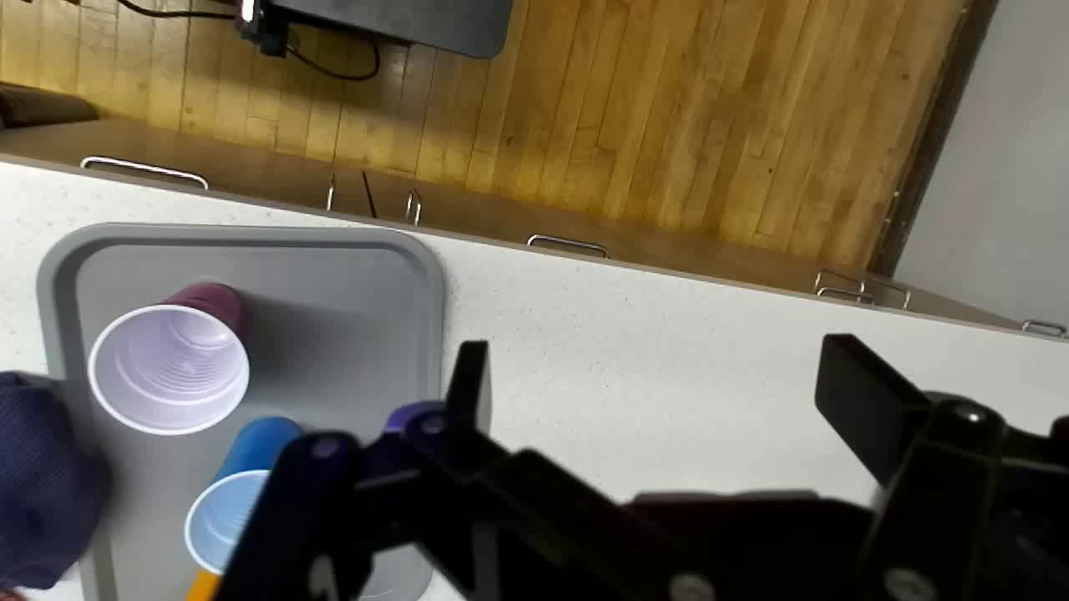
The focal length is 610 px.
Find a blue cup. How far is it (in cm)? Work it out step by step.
Location: (217, 518)
Opposite edges: (194, 560), (276, 417)
Size in pixels = sqrt((276 - 194)^2 + (560 - 417)^2) = 165 px
Actual size: about 13.0 cm
Depth = focal length * actual size / size in pixels = 610 * 13.0 / 165 = 48.1 cm
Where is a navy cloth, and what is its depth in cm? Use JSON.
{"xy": [53, 477], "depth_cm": 45.4}
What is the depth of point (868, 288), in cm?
117.5
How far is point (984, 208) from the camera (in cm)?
153.9
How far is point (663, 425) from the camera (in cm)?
69.0
